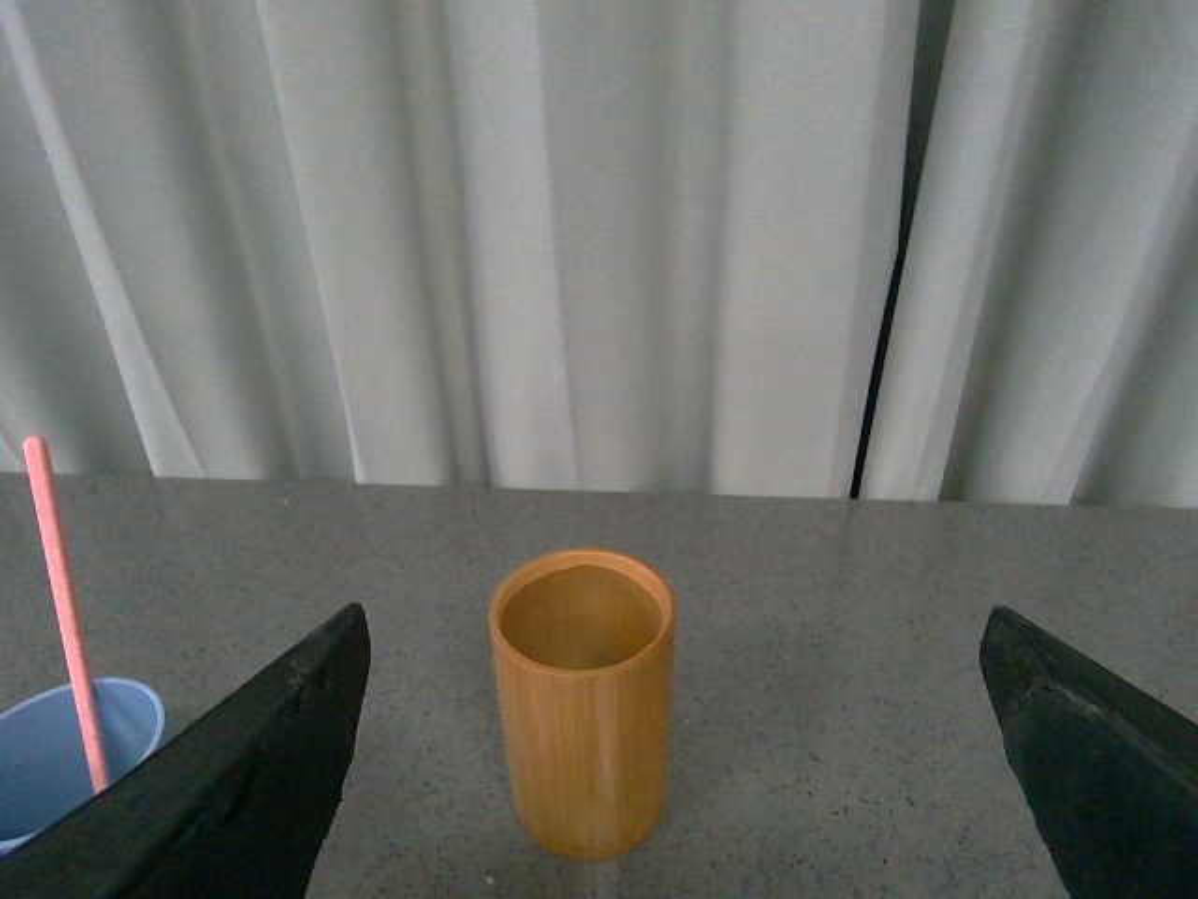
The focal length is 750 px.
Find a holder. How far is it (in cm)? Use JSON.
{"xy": [583, 703], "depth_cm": 29.8}
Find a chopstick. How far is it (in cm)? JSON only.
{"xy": [66, 607], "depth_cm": 31.4}
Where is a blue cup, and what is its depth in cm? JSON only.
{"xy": [75, 751], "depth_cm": 32.8}
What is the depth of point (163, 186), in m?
0.537
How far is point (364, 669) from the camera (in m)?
0.098
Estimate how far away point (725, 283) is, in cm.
55.1
